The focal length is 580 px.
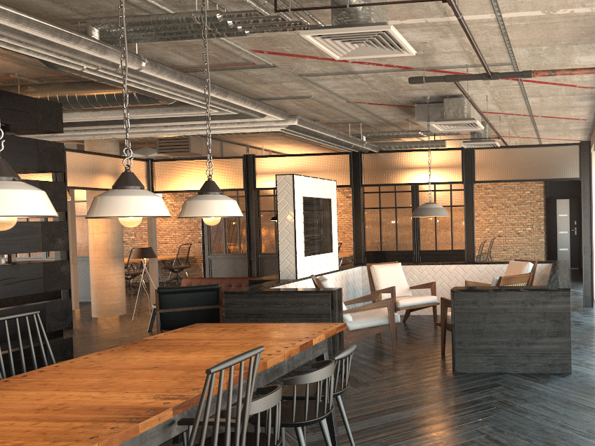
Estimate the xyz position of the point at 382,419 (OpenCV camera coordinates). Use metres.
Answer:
(0.62, 1.49, 4.44)

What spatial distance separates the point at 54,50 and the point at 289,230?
3.46 m

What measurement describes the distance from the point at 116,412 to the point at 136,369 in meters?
0.76

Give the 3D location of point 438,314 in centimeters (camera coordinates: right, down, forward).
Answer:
(214, 145, 904)

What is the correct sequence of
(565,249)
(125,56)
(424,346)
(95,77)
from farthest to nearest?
1. (565,249)
2. (424,346)
3. (95,77)
4. (125,56)

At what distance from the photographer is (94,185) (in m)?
10.9

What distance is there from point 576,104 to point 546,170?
1.66m

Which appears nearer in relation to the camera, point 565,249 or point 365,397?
point 365,397

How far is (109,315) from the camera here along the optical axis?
37.4ft

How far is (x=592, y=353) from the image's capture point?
5.69 m

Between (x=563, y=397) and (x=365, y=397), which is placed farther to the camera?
(x=365, y=397)

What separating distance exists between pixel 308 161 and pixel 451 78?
5.82 meters

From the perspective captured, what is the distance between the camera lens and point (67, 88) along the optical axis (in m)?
7.04

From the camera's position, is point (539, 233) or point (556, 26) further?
point (539, 233)

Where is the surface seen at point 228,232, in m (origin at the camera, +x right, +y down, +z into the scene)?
(-1.28, 0.19, 12.67)

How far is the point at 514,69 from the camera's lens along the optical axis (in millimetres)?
5872

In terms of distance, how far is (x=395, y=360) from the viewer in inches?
247

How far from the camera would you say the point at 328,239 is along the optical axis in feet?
27.7

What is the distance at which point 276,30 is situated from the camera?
4506 millimetres

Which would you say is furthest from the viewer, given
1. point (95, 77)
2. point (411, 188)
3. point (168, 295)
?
point (411, 188)

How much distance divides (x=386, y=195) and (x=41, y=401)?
887 centimetres

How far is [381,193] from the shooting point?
1130 centimetres

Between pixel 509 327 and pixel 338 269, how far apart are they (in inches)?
146
